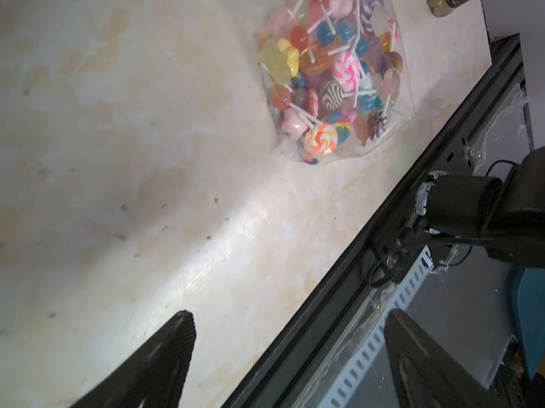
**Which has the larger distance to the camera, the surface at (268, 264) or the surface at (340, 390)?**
surface at (340, 390)

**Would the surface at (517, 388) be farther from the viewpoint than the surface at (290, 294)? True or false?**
True.

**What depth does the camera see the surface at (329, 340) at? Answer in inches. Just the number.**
8.9

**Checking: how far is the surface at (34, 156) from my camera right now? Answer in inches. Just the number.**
4.9

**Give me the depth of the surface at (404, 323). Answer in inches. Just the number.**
3.2

